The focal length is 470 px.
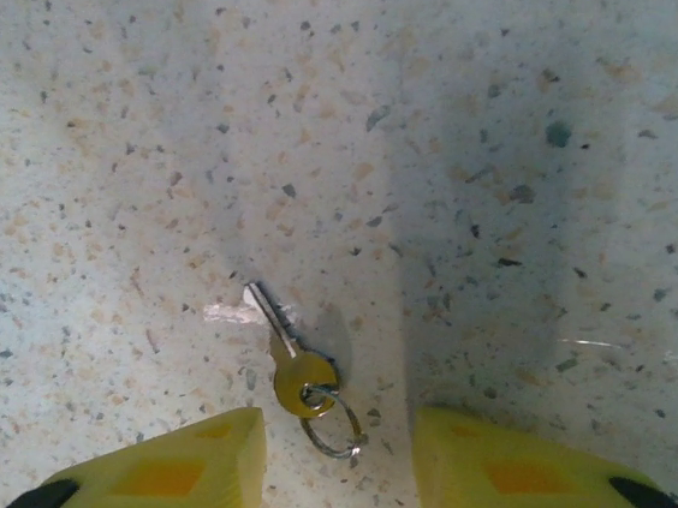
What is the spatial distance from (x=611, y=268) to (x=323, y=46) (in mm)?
60

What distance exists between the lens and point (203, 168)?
3.72 inches

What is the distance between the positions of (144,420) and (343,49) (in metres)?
0.100

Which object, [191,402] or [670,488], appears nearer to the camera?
[670,488]

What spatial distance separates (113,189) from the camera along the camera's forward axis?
103mm

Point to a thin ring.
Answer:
(332,425)

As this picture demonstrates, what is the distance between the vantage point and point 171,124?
0.094 meters

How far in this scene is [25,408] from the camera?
13.4cm

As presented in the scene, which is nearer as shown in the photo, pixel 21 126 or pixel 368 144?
pixel 368 144

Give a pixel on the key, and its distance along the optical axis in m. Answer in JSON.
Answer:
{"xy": [287, 359], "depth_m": 0.097}

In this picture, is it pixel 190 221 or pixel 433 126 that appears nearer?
pixel 433 126

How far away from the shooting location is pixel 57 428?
132 mm

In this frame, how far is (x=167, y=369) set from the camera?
0.111 metres

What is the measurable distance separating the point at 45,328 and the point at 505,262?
116 millimetres

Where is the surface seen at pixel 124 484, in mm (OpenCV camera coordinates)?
(-30, 33, 65)

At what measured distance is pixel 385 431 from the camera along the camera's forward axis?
0.096 metres

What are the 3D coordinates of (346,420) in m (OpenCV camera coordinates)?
(0.002, 0.035, 0.098)

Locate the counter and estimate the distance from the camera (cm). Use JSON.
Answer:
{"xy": [125, 143], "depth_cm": 9.9}

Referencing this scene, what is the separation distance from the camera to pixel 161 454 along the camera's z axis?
0.234ft

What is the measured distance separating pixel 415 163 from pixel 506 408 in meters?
0.047
